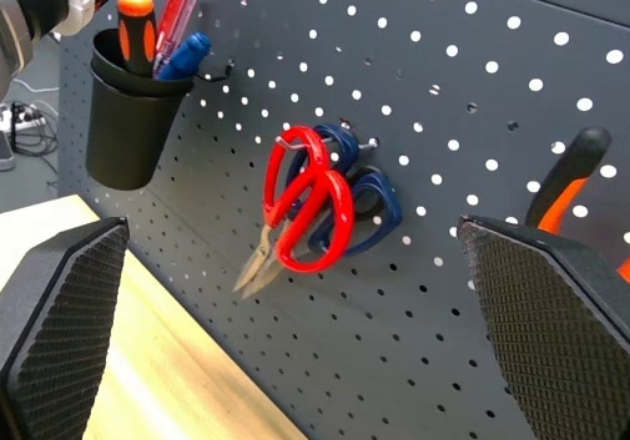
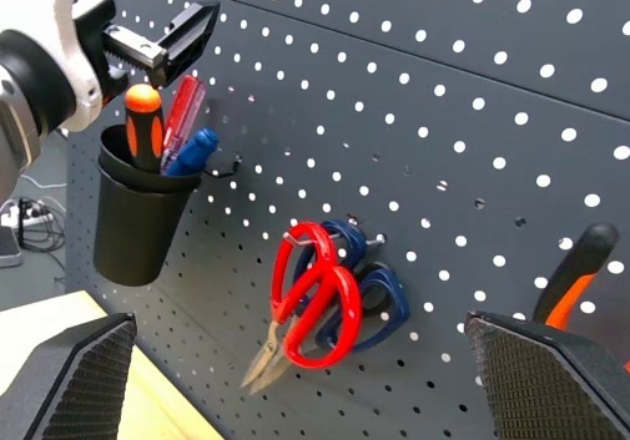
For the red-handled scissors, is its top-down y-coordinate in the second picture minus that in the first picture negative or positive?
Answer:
positive
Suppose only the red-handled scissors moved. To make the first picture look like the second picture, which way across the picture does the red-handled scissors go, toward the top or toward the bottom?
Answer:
toward the bottom
